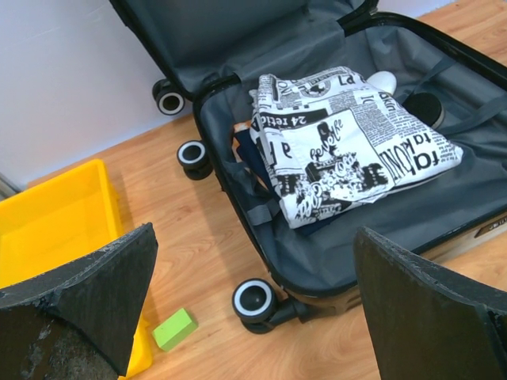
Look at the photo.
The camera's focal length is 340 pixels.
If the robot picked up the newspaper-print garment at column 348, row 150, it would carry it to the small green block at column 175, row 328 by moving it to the left in the frame.
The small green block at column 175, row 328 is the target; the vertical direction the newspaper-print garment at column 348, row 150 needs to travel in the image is down.
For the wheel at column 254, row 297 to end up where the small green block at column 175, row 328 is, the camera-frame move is 10.1 cm to the left, 4.6 cm down and 1.9 cm forward.
